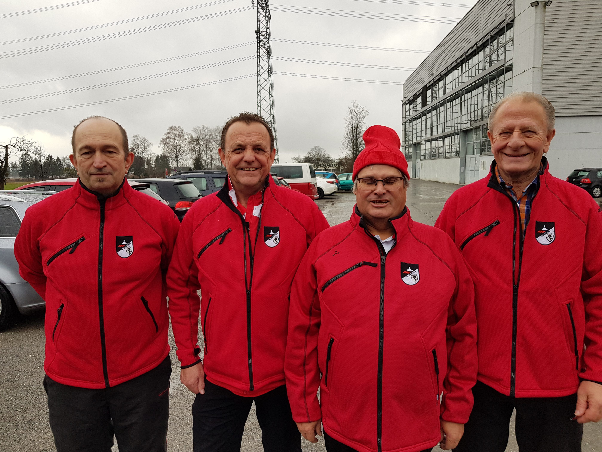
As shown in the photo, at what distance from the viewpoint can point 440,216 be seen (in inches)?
82.5

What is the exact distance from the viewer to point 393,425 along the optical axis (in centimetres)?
160

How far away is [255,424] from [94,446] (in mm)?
1367

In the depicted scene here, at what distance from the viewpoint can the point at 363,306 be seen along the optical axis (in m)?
1.62

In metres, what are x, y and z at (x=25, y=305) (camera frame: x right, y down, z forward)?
(-3.37, 0.97, 4.53)

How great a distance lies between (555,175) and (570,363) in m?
26.3

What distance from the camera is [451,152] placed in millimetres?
38812

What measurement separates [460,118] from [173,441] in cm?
3908

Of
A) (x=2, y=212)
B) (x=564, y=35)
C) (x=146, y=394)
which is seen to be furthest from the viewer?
(x=564, y=35)

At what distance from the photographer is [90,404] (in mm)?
1884

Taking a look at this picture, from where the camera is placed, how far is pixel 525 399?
1.76m

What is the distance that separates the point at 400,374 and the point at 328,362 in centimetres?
32

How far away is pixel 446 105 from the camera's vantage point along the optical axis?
131 feet

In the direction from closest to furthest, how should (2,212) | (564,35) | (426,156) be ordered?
(2,212), (564,35), (426,156)

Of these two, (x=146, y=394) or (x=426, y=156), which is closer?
(x=146, y=394)

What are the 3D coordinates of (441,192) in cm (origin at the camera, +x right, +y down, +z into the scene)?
(1022, -245, 2702)

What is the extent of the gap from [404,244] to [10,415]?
11.2ft

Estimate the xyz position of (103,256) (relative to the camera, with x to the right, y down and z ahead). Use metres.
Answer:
(-1.01, 0.15, 1.89)

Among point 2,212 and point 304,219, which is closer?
point 304,219

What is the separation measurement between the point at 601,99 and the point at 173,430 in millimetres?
29196

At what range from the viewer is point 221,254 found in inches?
75.8

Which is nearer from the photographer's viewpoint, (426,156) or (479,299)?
(479,299)

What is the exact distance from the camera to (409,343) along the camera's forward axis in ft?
5.17
